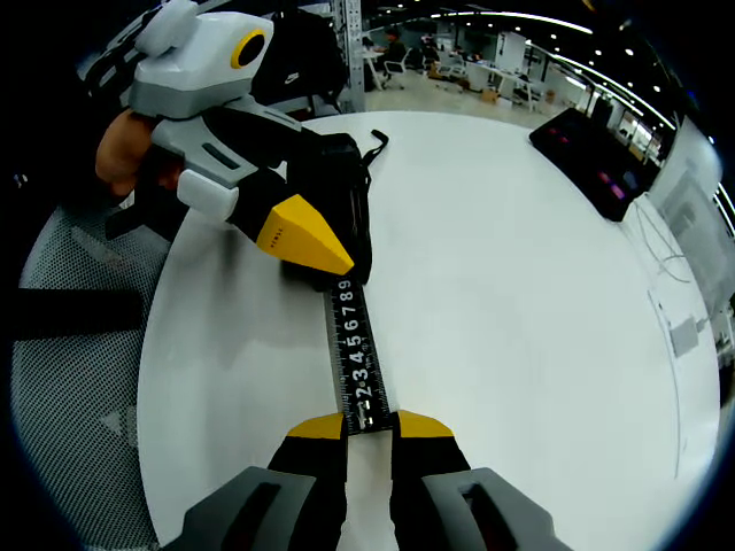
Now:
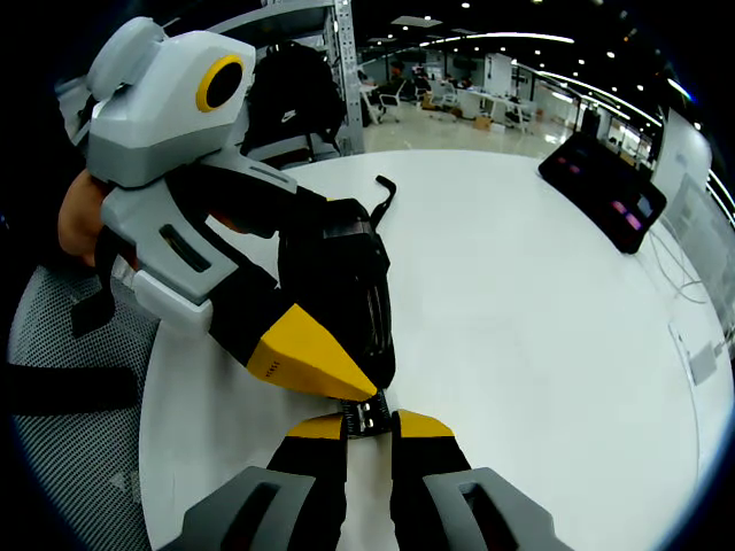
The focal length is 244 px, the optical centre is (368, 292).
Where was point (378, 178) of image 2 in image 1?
[373, 131]
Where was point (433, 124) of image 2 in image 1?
[438, 94]
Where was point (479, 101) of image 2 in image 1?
[488, 75]
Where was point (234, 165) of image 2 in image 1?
[251, 109]
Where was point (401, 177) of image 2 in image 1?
[396, 134]
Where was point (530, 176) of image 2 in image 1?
[521, 143]
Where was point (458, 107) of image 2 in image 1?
[466, 79]
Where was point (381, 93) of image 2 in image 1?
[386, 60]
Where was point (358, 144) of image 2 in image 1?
[360, 107]
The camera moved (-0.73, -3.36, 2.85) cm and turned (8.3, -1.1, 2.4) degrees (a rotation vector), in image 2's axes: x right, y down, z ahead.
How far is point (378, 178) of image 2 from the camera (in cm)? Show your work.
In image 1: (373, 131)
Lens distortion: too large to triangulate
Depth by eye ~ 30.0 cm
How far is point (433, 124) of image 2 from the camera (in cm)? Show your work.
In image 1: (438, 94)
Lens distortion: too large to triangulate
Depth by eye ~ 276.7 cm
